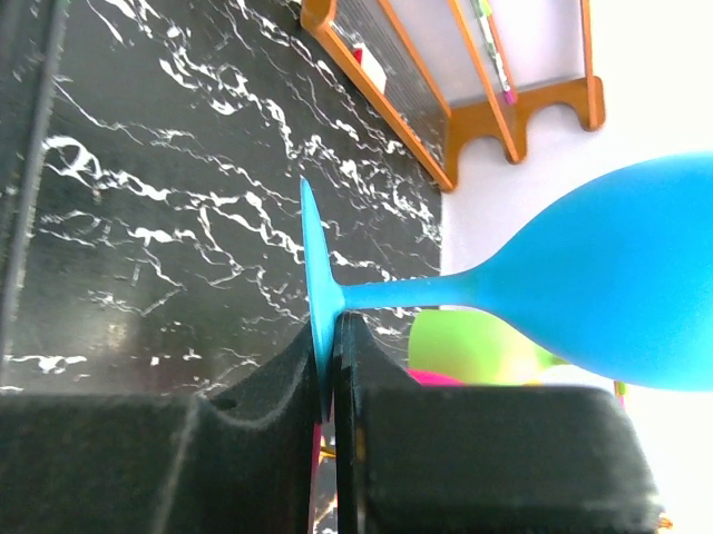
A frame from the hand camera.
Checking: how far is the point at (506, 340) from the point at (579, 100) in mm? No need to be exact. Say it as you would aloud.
Six hundred thirty-five millimetres
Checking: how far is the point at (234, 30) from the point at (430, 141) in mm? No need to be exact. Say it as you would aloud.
Four hundred ninety-two millimetres
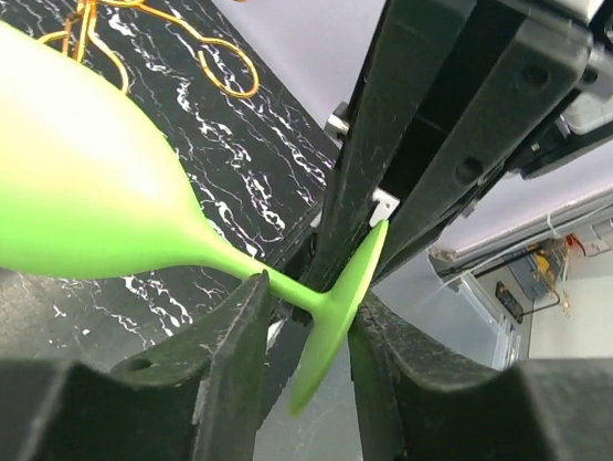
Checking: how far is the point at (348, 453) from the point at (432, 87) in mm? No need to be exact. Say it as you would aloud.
Five hundred eighty-one millimetres
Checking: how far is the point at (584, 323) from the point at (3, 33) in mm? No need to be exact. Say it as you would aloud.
Two thousand nine hundred thirty-eight millimetres
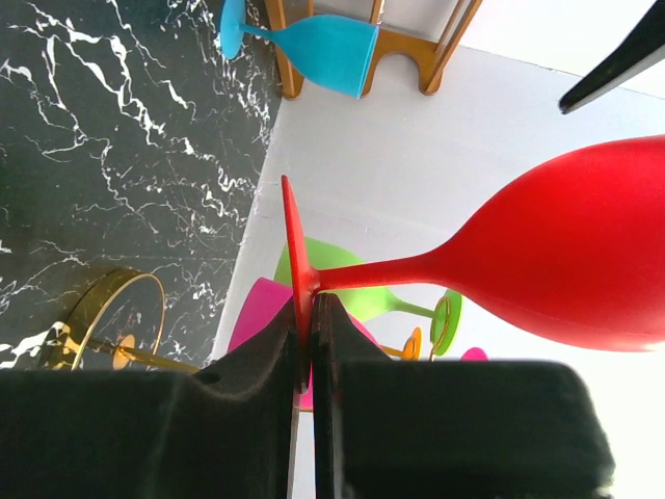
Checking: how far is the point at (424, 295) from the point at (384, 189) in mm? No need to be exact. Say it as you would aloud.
Two hundred twenty-nine millimetres
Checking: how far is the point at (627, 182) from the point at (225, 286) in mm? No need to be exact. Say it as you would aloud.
Seven hundred eighteen millimetres
